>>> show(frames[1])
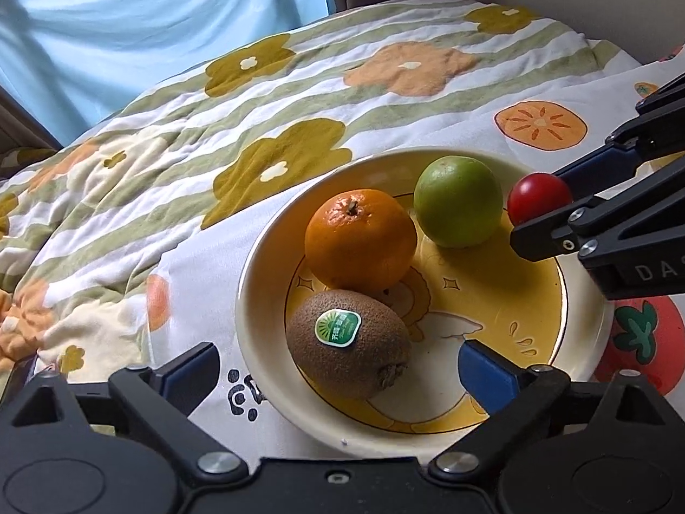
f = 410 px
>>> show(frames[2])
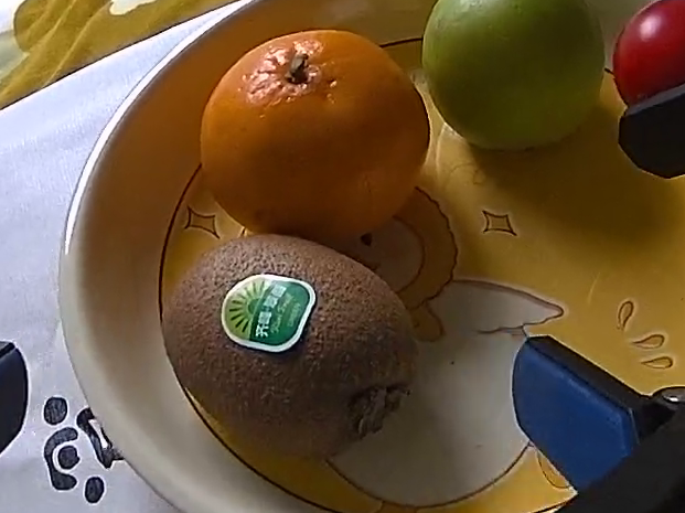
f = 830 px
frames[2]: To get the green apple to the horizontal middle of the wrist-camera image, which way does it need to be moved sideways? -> left
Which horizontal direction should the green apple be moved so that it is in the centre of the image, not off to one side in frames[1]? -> left
